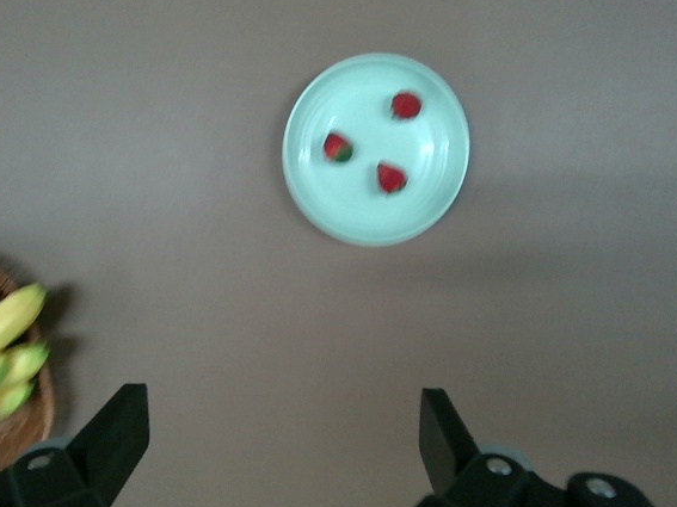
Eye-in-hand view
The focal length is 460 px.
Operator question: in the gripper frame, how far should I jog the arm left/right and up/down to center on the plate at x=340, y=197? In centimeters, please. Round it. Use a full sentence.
To center the plate at x=340, y=197 on the tool axis, the gripper moves 4cm right and 8cm up.
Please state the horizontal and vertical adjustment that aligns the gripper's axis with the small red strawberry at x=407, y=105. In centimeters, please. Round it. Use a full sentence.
The alignment correction needed for the small red strawberry at x=407, y=105 in the tool frame is 11cm right and 17cm up.
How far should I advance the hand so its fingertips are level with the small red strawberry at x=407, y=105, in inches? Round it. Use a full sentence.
To be level with the small red strawberry at x=407, y=105, the gripper must still advance 13in.
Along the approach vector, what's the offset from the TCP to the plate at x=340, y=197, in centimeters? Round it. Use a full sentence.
Moving straight along its axis, the tool tip reaches the level of the plate at x=340, y=197 after 37cm.
